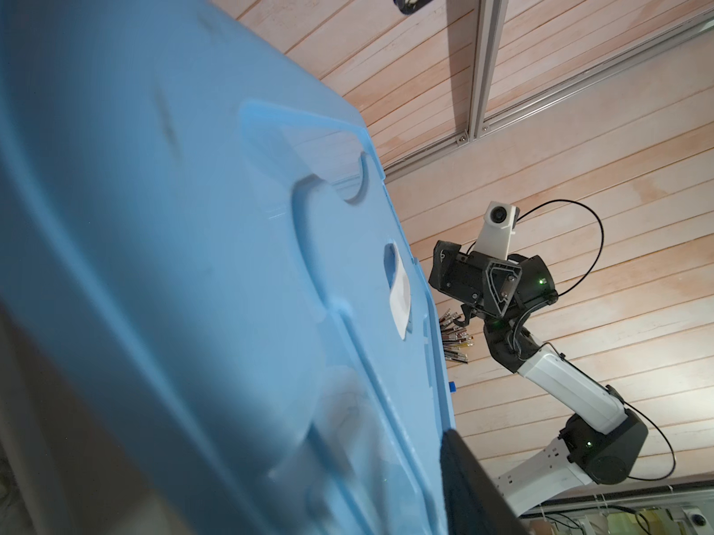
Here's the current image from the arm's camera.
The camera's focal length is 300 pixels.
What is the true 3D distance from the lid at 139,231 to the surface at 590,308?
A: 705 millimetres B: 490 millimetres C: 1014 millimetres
C: 1014 millimetres
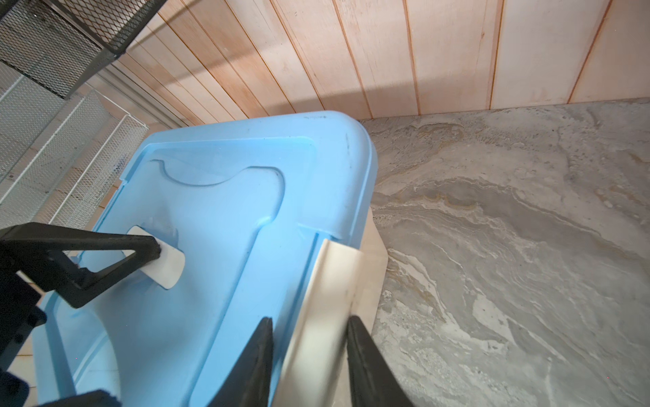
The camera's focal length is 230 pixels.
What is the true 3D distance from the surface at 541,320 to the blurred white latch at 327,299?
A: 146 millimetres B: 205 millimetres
B: 205 millimetres
